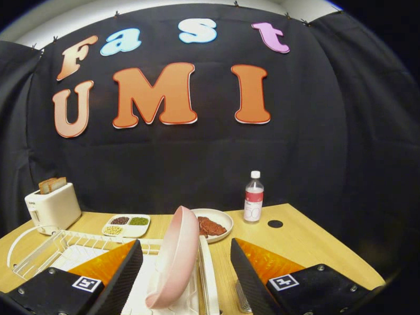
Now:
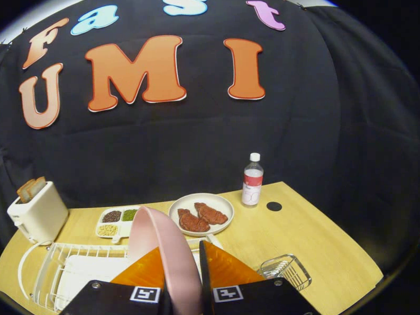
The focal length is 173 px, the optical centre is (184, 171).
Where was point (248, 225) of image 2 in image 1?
[244, 238]
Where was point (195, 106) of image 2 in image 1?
[204, 129]
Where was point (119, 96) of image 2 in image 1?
[140, 116]
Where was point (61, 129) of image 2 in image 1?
[87, 141]
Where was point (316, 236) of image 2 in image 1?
[313, 251]
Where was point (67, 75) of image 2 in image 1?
[96, 92]
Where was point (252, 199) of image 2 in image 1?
[253, 215]
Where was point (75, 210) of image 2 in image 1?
[87, 213]
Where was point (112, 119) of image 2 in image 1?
[132, 136]
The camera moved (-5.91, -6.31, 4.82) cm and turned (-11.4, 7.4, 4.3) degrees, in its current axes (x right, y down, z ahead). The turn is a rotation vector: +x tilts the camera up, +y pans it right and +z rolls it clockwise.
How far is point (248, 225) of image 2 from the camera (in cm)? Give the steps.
Same point in image 1: (244, 238)
Lens distortion: too large to triangulate
Estimated depth ≈ 45.5 cm
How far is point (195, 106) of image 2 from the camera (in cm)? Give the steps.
Same point in image 1: (204, 129)
Lens distortion: too large to triangulate
Estimated depth ≈ 56.7 cm
